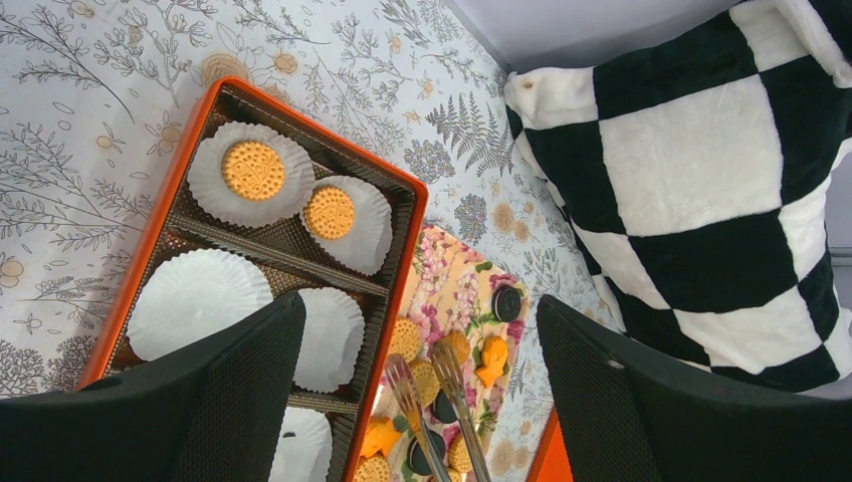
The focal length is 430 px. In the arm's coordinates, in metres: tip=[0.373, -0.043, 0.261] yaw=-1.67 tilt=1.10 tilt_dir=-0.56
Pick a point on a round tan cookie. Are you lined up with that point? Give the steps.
Round tan cookie: pixel (252, 166)
Where the gripper would land if lowered vertically: (219, 280)
Gap right in the image ≈ 0.021 m
Gap up in the image ≈ 0.092 m
Image right, in the arm's axes = (cos(yaw), sin(yaw)) = (cos(-1.67), sin(-1.67)) = (-0.099, -0.995)
Image up, in the arm's axes = (-sin(yaw), cos(yaw)) = (0.995, -0.099)
Move = gap right × image right + gap up × image up = 0.021 × (-0.099, -0.995) + 0.092 × (0.995, -0.099) = (0.089, -0.030) m
New position = tip + move = (0.373, -0.043) + (0.089, -0.030) = (0.462, -0.073) m
Length of the move = √(0.089² + (-0.030)²) = 0.094 m
Lined up (within 0.02 m)? 0.094 ≥ 0.02, so no
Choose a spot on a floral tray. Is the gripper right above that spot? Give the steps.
Floral tray: pixel (453, 281)
Where the gripper would land if lowered vertically: (219, 280)
Gap right in the image ≈ 0.258 m
Gap up in the image ≈ -0.004 m
Image right, in the arm's axes = (cos(yaw), sin(yaw)) = (cos(-1.67), sin(-1.67)) = (-0.099, -0.995)
Image up, in the arm's axes = (-sin(yaw), cos(yaw)) = (0.995, -0.099)
Move = gap right × image right + gap up × image up = 0.258 × (-0.099, -0.995) + (-0.004) × (0.995, -0.099) = (-0.030, -0.256) m
New position = tip + move = (0.373, -0.043) + (-0.030, -0.256) = (0.343, -0.299) m
Length of the move = √((-0.030)² + (-0.256)²) = 0.258 m
Lined up (within 0.02 m)? 0.258 ≥ 0.02, so no
